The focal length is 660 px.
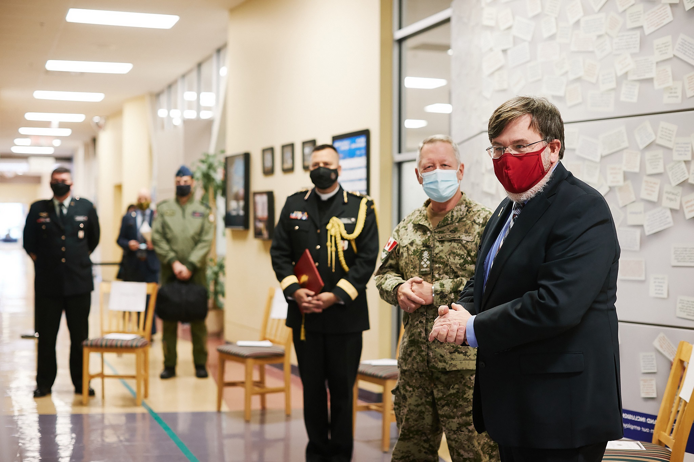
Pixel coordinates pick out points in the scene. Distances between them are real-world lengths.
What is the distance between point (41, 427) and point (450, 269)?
11.0 ft

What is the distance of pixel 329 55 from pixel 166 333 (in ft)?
9.91

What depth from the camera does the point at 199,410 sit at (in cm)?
516

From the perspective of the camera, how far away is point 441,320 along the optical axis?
187 cm

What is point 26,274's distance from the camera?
19.6m

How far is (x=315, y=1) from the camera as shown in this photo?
632 cm

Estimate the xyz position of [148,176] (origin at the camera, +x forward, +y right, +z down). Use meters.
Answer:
(14.48, -4.36, -1.19)

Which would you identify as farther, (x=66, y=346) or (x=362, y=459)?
(x=66, y=346)

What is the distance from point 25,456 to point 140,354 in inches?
57.6

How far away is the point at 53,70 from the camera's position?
1148cm

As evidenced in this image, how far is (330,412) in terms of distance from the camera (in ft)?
12.5

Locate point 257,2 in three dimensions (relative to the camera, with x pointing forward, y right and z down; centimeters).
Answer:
(755, -103, -262)

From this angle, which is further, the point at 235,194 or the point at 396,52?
the point at 235,194

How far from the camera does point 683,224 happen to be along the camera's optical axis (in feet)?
10.0

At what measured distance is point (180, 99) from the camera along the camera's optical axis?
12.3m

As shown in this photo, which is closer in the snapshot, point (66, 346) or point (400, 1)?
point (400, 1)

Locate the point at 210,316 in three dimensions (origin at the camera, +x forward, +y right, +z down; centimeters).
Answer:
(887, -183, 116)

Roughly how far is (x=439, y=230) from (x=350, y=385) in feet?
3.85

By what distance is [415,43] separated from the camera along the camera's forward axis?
17.6ft

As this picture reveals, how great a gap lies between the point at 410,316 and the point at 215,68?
27.3 ft

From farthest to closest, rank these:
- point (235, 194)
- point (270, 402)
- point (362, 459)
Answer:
point (235, 194) → point (270, 402) → point (362, 459)

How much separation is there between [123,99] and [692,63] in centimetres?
1346

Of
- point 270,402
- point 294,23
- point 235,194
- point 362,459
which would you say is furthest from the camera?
point 235,194
